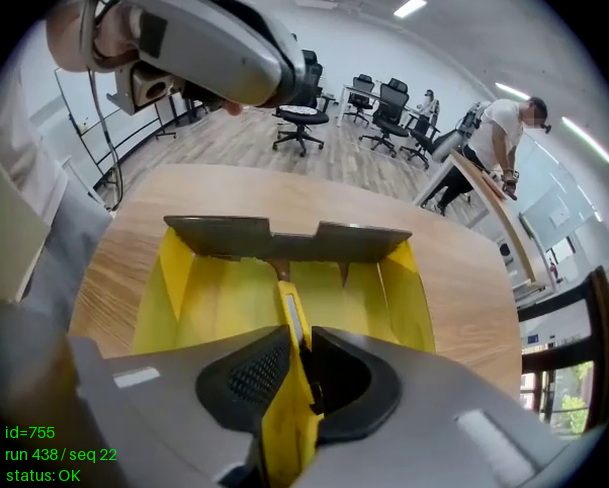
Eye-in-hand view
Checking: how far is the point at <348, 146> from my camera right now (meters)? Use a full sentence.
The camera is separated from the point at <348, 146> by 2.03 m.

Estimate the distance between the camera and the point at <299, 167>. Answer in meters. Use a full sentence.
The z-distance from the camera to the point at <299, 167> is 1.54 m.

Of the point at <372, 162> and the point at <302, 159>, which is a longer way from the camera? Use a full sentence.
Out of the point at <372, 162> and the point at <302, 159>, the one further from the camera is the point at <372, 162>.

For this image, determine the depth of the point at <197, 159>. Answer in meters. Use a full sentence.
From the look of it, the point at <197, 159> is 1.43 m from the camera.

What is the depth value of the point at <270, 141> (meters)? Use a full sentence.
In this image, the depth of the point at <270, 141> is roughly 1.78 m.

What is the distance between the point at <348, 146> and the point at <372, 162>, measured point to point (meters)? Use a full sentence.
The direct distance between the point at <348, 146> and the point at <372, 162> works out to 0.45 m.

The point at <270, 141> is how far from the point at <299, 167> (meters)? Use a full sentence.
The point at <270, 141> lies at a distance from the point at <299, 167> of about 0.71 m.

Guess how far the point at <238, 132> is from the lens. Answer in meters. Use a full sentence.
Measured from the camera, the point at <238, 132> is 1.85 m away.

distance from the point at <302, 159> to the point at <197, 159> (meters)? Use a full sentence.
The point at <197, 159> lies at a distance from the point at <302, 159> of about 1.23 m.

